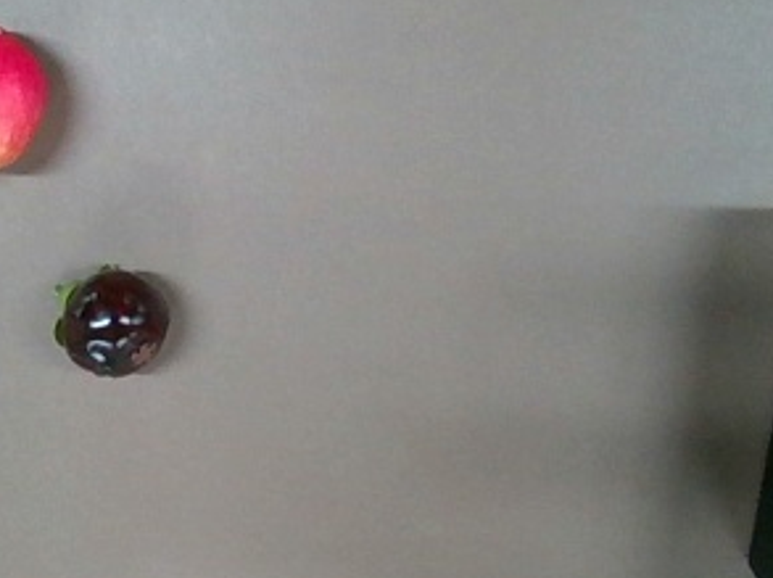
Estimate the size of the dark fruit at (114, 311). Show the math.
Physical size ≈ 6.0 cm
Endpoints: (104, 376), (121, 269)
Size in pixels = √((121 - 104)² + (376 - 269)²) = 108 px
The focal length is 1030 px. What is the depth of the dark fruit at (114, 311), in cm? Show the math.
Depth = focal length · physical size / size in pixels = 1030 · 6.0 / 108 = 57.2 cm
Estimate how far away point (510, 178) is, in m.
0.58
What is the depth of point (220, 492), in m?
0.63
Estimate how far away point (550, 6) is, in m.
0.56
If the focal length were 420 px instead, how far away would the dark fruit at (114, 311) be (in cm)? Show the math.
Depth = focal length · physical size / size in pixels = 420 · 6.0 / 108 = 23.3 cm
